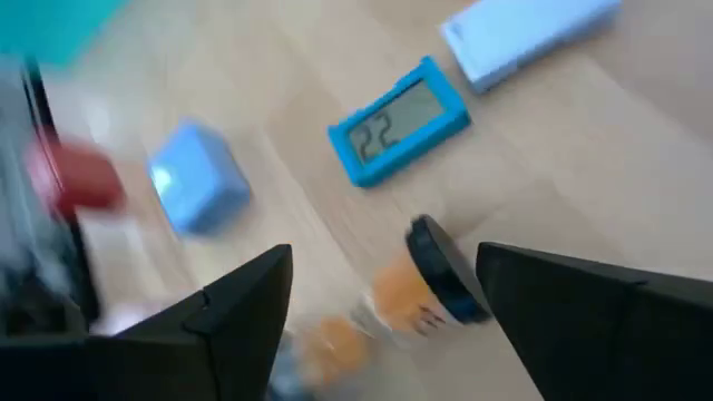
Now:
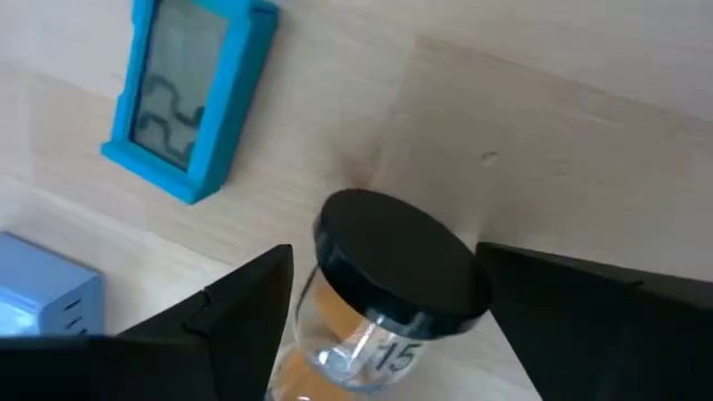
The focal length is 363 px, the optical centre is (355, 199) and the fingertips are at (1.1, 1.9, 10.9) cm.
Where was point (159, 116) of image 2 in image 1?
[370, 131]
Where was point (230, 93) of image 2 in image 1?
[418, 142]
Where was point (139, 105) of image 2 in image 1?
[365, 120]
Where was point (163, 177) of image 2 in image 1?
[350, 162]
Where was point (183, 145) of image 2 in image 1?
[371, 153]
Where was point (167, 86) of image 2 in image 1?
[387, 120]
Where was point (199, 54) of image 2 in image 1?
[416, 116]
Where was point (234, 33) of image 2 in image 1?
[442, 119]
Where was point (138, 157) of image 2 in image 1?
[343, 144]
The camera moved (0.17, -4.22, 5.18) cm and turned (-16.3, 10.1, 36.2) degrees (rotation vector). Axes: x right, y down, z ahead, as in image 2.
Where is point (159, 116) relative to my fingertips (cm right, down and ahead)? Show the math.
Same point in image 1: (370, 131)
Lens distortion: small
Without the rotation = (370, 131) rotated by (16.3, -10.1, -36.2) degrees = (225, 45)
Disparity in y = 45 - 116 = -71 px
Pixels from centre = 45 - 199 = -154 px
Depth = (focal length * move down - pixels from centre * move ahead) / disparity = (363 * (-4.22) - (-154) * 5.18) / (-71) = (-1531.86 - (-797.72)) / (-71) = -734.14 / (-71) = 10.3 cm
Right of the camera = (x - centre x) * depth / focal length = (159 - 355) * 10.3 / 363 = -5.6 cm
Down from the camera = (y - centre y) * depth / focal length = (116 - 199) * 10.3 / 363 = -2.4 cm
From the fingertips = (right, down, depth) - fingertips = (-5.6, -2.4, 10.3) - (1.1, 1.9, 10.9) = (-6.7, -4.3, -0.6) cm
Between the fingers? no
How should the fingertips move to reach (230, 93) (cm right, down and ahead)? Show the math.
Same point in image 1: (418, 142)
Lens distortion: small
Without the rotation = (418, 142) rotated by (16.3, -10.1, -36.2) degrees = (276, 26)
Disparity in y = 26 - 93 = -67 px
Pixels from centre = 26 - 199 = -173 px
Depth = (focal length * move down - pixels from centre * move ahead) / disparity = (363 * (-4.22) - (-173) * 5.18) / (-67) = (-1531.86 - (-896.14)) / (-67) = -635.72 / (-67) = 9.5 cm
Right of the camera = (x - centre x) * depth / focal length = (230 - 355) * 9.5 / 363 = -3.3 cm
Down from the camera = (y - centre y) * depth / focal length = (93 - 199) * 9.5 / 363 = -2.8 cm
From the fingertips = (right, down, depth) - fingertips = (-3.3, -2.8, 9.5) - (1.1, 1.9, 10.9) = (-4.4, -4.7, -1.4) cm
Between the fingers? no
